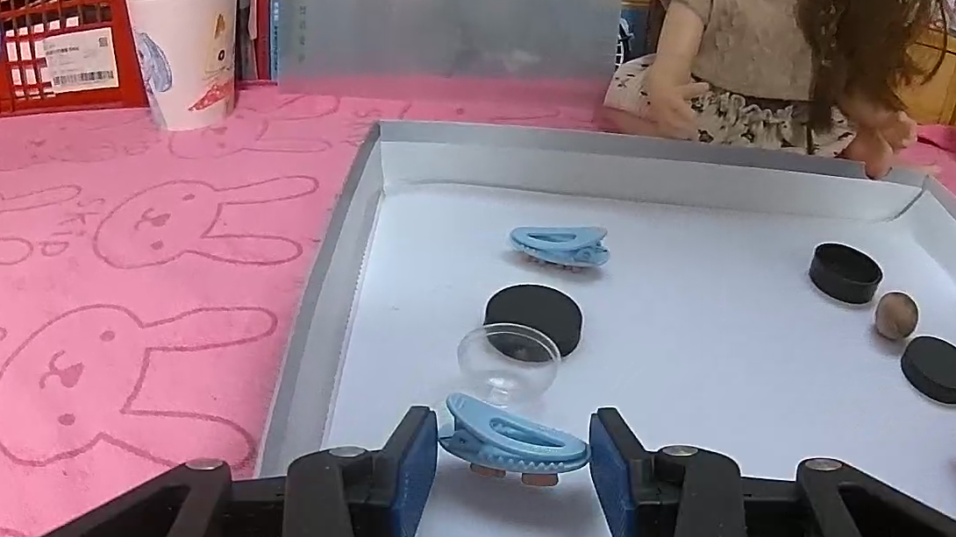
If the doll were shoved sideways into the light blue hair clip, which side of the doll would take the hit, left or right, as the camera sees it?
Left
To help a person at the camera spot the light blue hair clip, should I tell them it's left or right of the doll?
Left
